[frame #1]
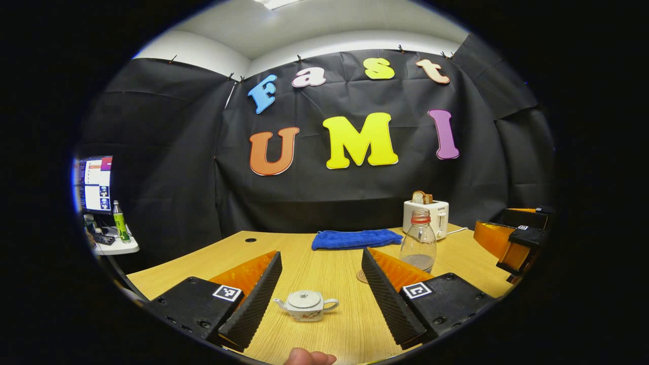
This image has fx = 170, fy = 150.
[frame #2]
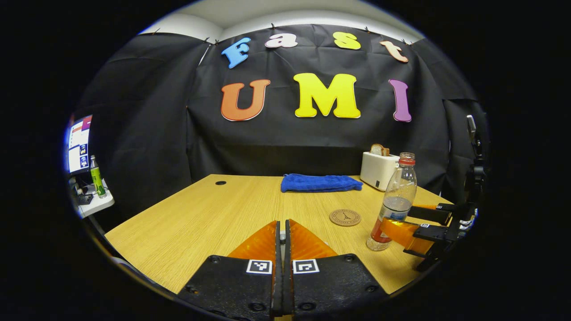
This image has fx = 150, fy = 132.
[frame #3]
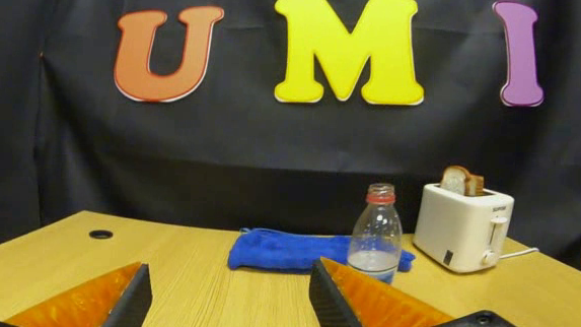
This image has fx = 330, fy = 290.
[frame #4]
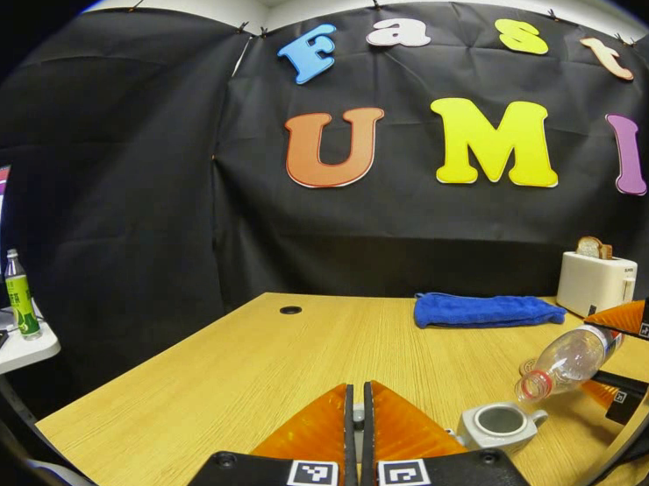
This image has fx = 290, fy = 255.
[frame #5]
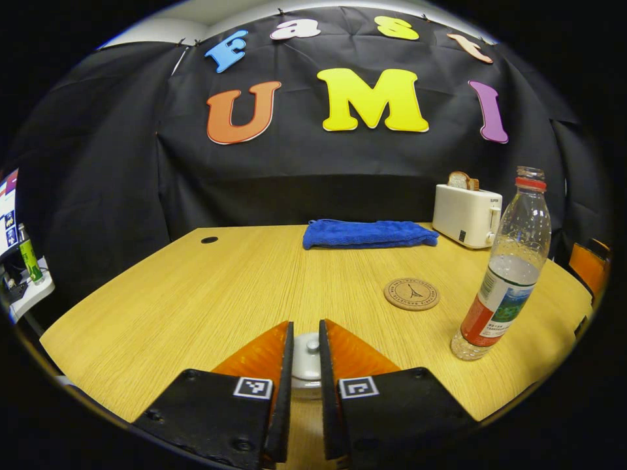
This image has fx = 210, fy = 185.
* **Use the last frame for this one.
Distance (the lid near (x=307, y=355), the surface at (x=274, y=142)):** 66 centimeters
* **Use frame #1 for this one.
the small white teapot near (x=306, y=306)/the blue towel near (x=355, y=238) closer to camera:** the small white teapot
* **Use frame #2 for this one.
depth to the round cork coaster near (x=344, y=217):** 33 centimeters
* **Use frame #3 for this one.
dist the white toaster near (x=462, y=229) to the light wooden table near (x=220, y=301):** 41 centimeters
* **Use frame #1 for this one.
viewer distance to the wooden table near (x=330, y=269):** 39 centimeters
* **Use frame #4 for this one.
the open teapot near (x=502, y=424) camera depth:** 14 centimeters
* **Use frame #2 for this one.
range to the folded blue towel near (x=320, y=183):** 56 centimeters
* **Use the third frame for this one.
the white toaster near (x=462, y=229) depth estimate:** 49 centimeters
